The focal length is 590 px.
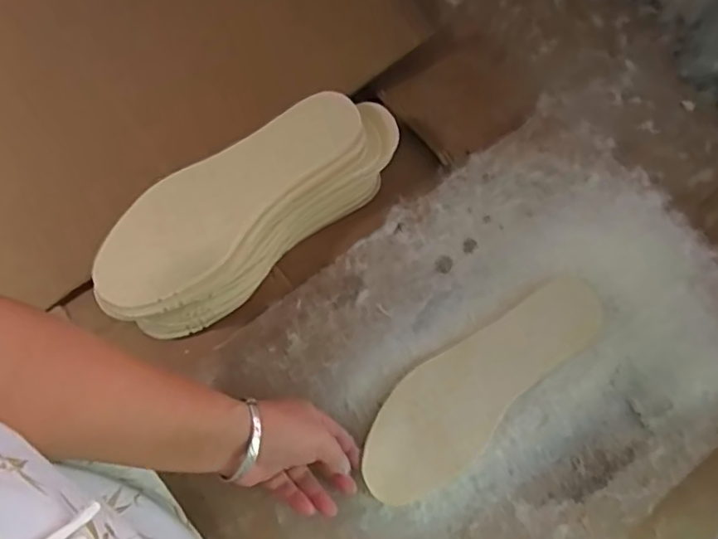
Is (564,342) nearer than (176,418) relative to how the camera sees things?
No

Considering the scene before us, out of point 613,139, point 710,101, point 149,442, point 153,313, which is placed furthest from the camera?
point 710,101

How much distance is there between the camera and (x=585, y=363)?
541mm

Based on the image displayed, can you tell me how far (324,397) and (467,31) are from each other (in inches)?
16.79

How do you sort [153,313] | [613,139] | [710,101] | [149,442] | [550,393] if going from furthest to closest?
[710,101]
[613,139]
[550,393]
[153,313]
[149,442]

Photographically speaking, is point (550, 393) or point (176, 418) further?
point (550, 393)

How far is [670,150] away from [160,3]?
627mm

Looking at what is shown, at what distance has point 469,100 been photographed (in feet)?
2.078

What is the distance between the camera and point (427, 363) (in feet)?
1.786

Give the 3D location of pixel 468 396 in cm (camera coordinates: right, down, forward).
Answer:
(10.0, 11.6, 53.4)

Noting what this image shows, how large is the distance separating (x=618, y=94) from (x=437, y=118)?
213mm

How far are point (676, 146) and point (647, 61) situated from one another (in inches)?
4.36

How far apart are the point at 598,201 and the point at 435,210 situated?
0.531 feet

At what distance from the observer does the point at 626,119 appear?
64.2 centimetres

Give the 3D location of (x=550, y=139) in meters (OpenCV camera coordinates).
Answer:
(0.194, -0.132, 0.594)

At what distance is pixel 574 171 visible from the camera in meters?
0.588

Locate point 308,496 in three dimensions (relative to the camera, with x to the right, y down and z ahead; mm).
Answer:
(-43, 190, 491)

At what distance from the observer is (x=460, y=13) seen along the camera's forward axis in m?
0.661

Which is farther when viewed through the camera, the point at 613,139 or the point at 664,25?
the point at 664,25

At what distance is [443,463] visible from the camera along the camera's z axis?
20.29 inches

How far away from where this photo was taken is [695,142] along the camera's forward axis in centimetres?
65.5

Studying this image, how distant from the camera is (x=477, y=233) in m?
0.574

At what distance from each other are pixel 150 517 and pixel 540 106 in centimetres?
51.8
